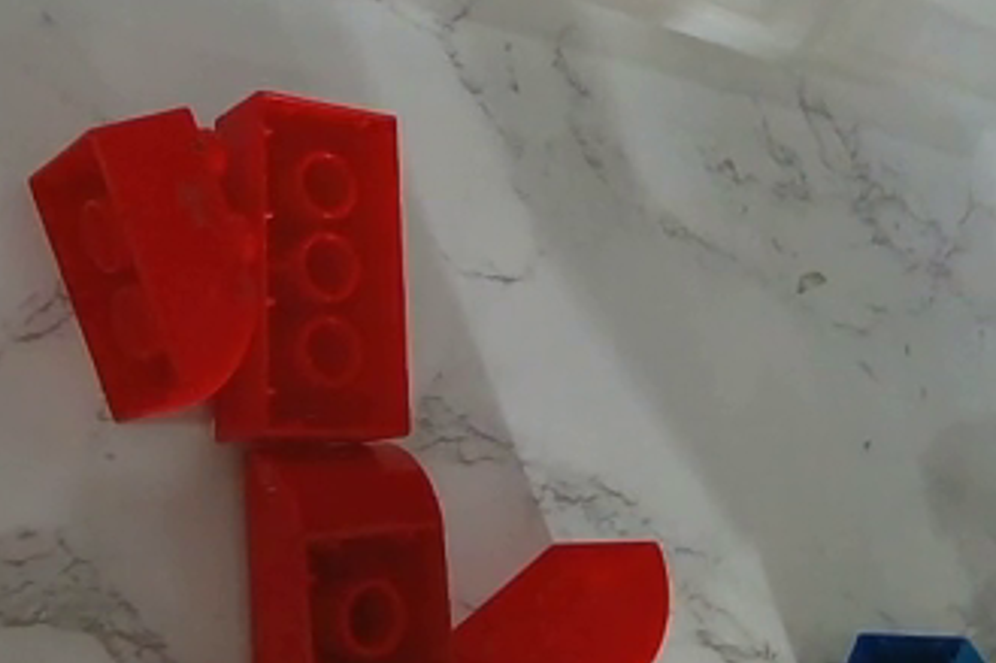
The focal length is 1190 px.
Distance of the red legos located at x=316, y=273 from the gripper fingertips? The red legos located at x=316, y=273 is 131 mm away.
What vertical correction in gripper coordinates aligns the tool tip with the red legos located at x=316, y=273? It's 46 mm down in the gripper's frame.
